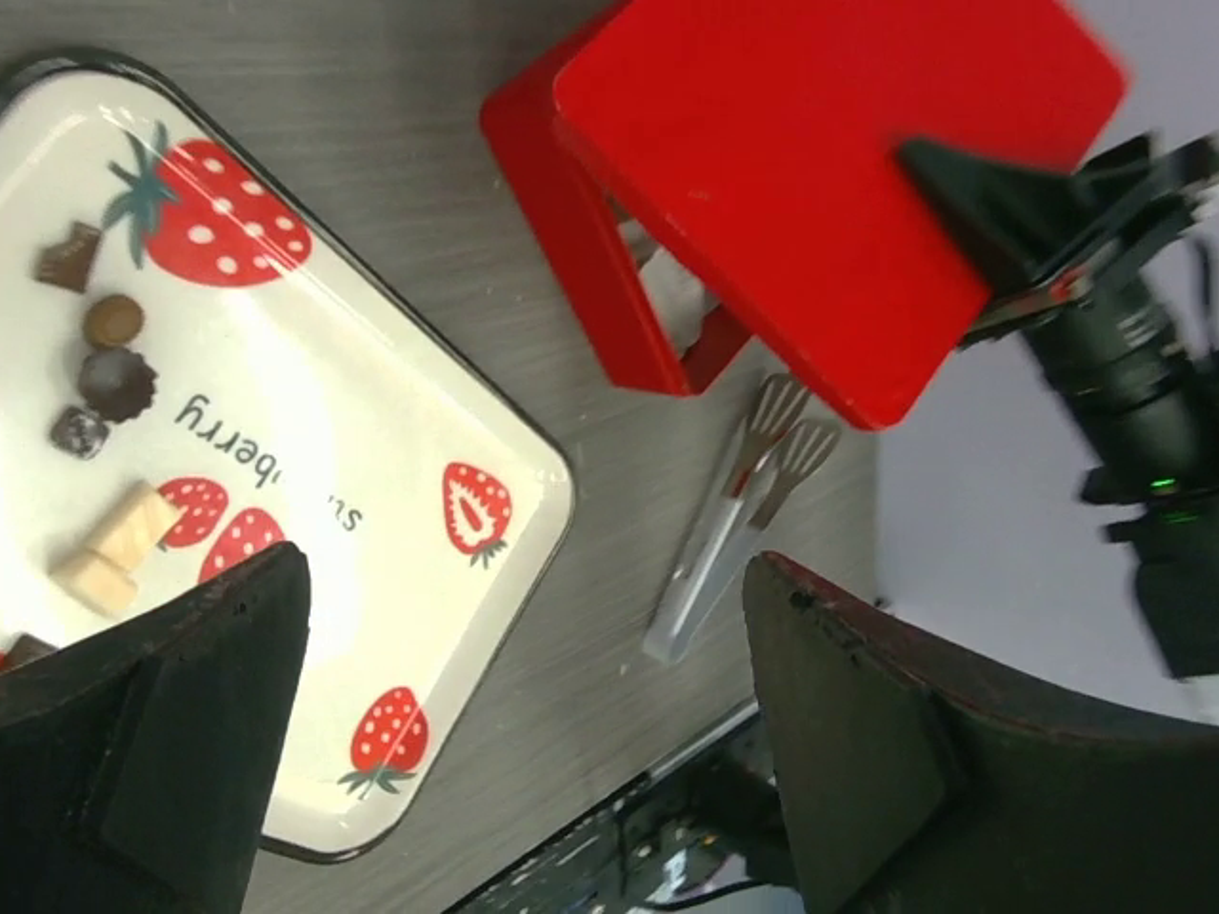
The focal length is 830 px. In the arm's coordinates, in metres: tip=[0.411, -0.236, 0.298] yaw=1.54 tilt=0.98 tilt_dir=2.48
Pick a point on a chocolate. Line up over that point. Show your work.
Chocolate: at (113, 376)
Going straight down, the gripper lands at: (119, 438)
Gap right in the picture ≈ -0.005 m
Gap up in the picture ≈ 0.027 m
Picture right, in the arm's axes = (cos(yaw), sin(yaw)) = (cos(1.54), sin(1.54)) = (0.031, 1.000)
Picture up, in the arm's axes = (-sin(yaw), cos(yaw)) = (-1.000, 0.031)
Move = gap right * picture right + gap up * picture up = -0.005 * (0.031, 1.000) + 0.027 * (-1.000, 0.031) = (-0.027, -0.004) m
New position = tip + move = (0.411, -0.236) + (-0.027, -0.004) = (0.384, -0.240) m
Distance to move = sqrt((-0.027)^2 + (-0.004)^2) = 0.027 m
Already lined up (within 0.02 m)? 0.027 >= 0.02, so no
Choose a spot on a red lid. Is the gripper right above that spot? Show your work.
Red lid: at (741, 105)
Going straight down, the gripper lands at: (119, 438)
Gap right in the picture ≈ 0.199 m
Gap up in the picture ≈ 0.136 m
Picture right, in the arm's axes = (cos(yaw), sin(yaw)) = (cos(1.54), sin(1.54)) = (0.031, 1.000)
Picture up, in the arm's axes = (-sin(yaw), cos(yaw)) = (-1.000, 0.031)
Move = gap right * picture right + gap up * picture up = 0.199 * (0.031, 1.000) + 0.136 * (-1.000, 0.031) = (-0.130, 0.203) m
New position = tip + move = (0.411, -0.236) + (-0.130, 0.203) = (0.281, -0.033) m
Distance to move = sqrt((-0.130)^2 + 0.203^2) = 0.241 m
Lined up (within 0.02 m)? 0.241 >= 0.02, so no
